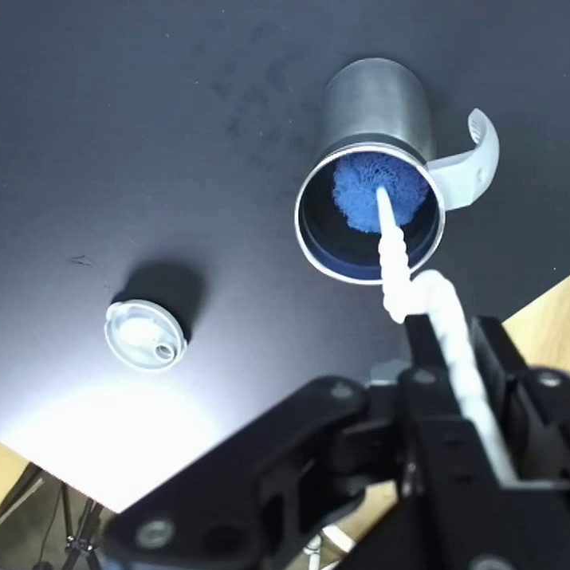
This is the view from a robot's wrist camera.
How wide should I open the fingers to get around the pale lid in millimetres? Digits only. 93
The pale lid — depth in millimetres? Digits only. 647
